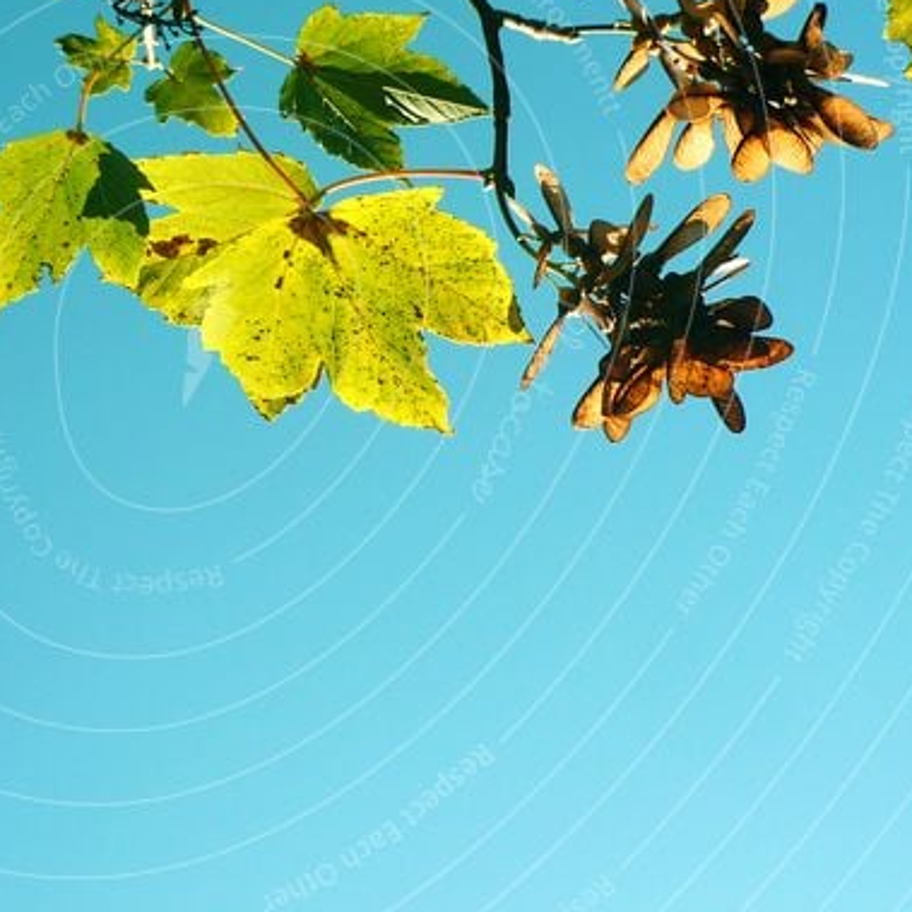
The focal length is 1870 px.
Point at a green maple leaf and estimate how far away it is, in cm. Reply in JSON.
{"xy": [321, 285], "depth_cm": 60.4}
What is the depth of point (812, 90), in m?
0.577
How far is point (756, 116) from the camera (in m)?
0.582
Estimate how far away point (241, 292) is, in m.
0.607
